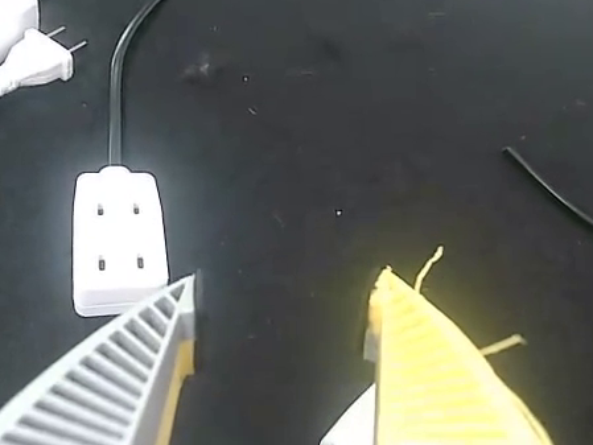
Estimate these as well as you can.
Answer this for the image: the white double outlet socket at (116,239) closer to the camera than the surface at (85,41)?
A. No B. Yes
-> B
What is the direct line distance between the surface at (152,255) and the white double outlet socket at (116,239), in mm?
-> 13 mm.
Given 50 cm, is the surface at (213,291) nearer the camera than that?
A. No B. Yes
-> B
